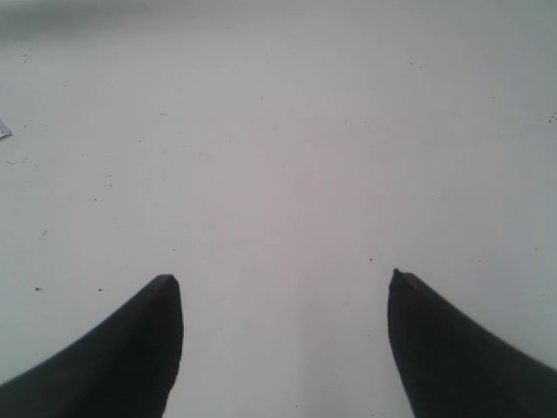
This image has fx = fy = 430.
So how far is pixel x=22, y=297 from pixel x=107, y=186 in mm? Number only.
90
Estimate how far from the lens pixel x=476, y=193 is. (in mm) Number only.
290
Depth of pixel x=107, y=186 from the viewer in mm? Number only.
306
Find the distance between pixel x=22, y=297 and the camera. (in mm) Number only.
249
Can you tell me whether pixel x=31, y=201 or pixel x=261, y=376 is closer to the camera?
pixel x=261, y=376
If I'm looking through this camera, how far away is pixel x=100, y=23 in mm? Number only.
479
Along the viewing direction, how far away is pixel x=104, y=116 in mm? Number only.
361
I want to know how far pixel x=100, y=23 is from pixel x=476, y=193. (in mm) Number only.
430
